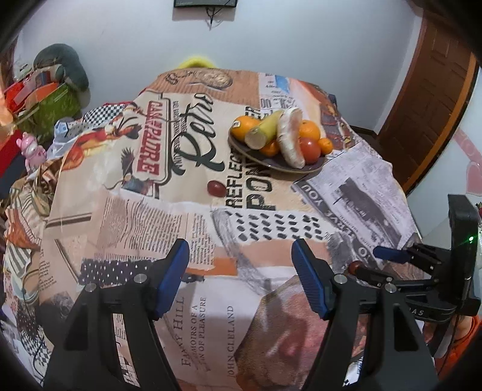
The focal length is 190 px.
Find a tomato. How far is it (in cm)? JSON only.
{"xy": [310, 149], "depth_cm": 30.0}
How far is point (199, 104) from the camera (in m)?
0.389
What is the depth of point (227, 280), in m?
0.177
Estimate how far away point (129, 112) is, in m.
0.315
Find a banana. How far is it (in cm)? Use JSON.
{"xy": [265, 130], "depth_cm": 26.3}
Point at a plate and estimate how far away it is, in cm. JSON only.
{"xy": [272, 165], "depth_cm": 28.5}
